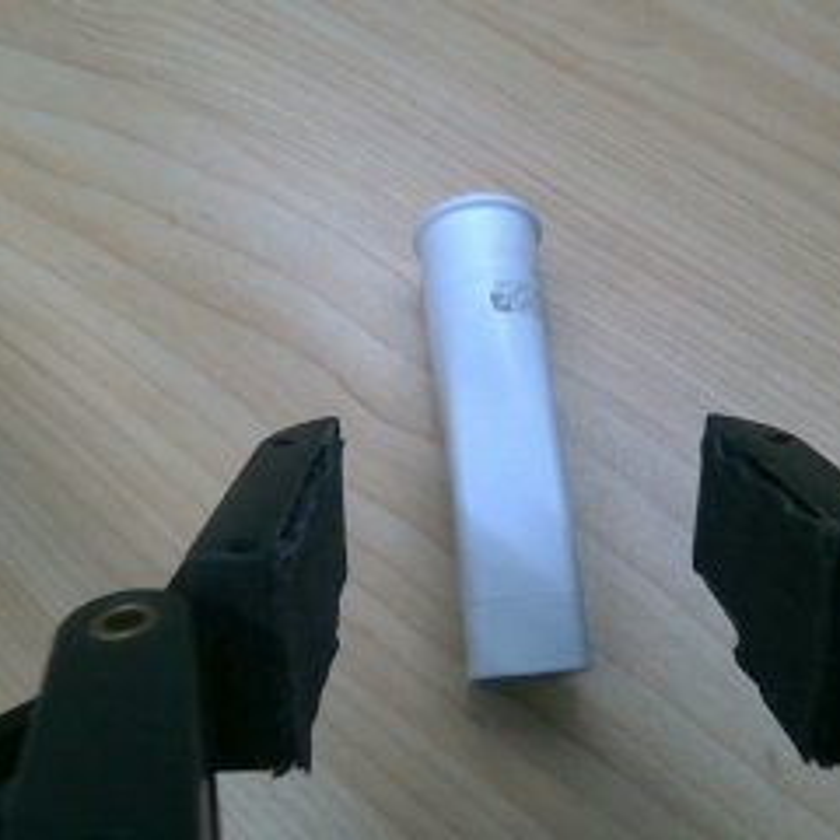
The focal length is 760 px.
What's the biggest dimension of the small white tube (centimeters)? about 8.8 cm
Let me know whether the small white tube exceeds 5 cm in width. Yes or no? no
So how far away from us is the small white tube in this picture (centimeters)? about 13.2 cm
